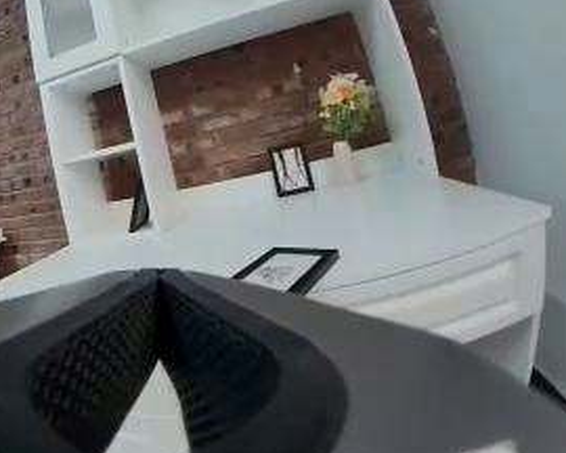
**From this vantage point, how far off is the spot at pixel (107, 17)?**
60.3cm.

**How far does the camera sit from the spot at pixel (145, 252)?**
66.6cm.

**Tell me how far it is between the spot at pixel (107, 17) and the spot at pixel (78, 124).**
38.3cm.

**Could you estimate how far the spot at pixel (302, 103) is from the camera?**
101.2cm.

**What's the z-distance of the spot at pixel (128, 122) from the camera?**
97.7cm.

